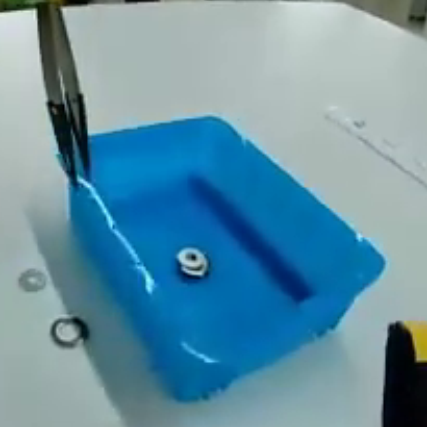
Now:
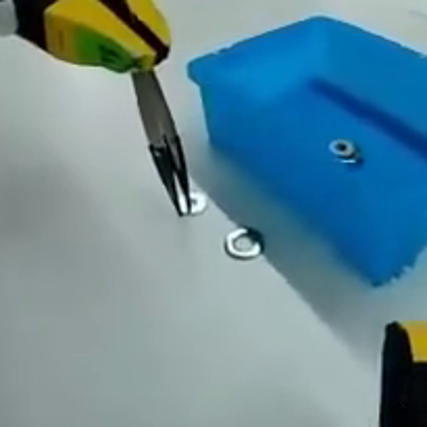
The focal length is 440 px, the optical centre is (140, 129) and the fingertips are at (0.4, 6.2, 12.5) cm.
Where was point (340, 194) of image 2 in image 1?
[172, 308]
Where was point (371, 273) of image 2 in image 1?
[179, 390]
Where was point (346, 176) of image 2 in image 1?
[186, 289]
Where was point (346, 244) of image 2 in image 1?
[163, 357]
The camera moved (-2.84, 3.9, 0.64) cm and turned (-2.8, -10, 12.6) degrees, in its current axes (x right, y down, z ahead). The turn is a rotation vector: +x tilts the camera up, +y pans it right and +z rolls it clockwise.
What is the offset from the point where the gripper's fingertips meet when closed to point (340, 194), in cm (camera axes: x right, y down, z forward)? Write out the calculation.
Match in image 1: (172, 308)
Lens distortion: too large to triangulate
Estimated depth ≈ 17.0 cm
Right of the camera ≈ 8.4 cm
Down from the camera ≈ 2.8 cm
Offset = (right, down, depth) - fingertips = (8.4, 2.8, 17.0) - (0.4, 6.2, 12.5) = (8.0, -3.4, 4.5) cm
If I closed now, would that point be between the fingertips? no
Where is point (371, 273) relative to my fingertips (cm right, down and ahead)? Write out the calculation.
Match in image 1: (179, 390)
Lens distortion: too large to triangulate
Estimated depth ≈ 16.5 cm
Right of the camera ≈ 10.1 cm
Down from the camera ≈ 6.3 cm
Offset = (right, down, depth) - fingertips = (10.1, 6.3, 16.5) - (0.4, 6.2, 12.5) = (9.7, 0.1, 4.0) cm
If I closed now, would that point be between the fingertips? no
